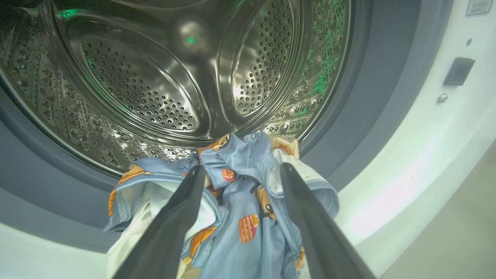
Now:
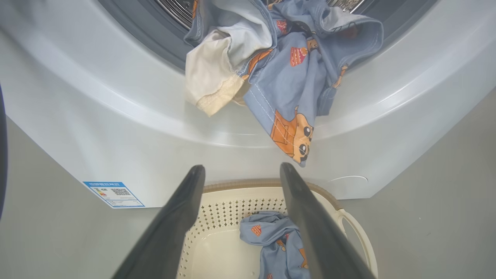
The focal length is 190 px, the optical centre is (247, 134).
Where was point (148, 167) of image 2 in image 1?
out of view
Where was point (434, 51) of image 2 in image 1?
[389, 180]
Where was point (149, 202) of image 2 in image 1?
out of view
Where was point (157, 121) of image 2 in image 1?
out of view
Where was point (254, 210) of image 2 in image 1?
out of view
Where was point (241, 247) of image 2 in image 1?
out of view
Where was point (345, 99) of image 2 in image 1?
hidden
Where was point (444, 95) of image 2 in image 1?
[410, 213]
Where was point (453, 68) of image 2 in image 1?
[412, 193]
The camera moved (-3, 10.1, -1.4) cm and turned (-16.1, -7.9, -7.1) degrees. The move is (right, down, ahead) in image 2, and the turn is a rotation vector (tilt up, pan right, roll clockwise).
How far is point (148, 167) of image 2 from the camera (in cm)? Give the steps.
Match in image 1: out of view, so can't triangulate
Depth ≈ 28.7 cm
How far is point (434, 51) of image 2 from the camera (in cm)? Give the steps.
Match in image 1: (389, 180)
Lens distortion: too large to triangulate
Depth ≈ 18.9 cm
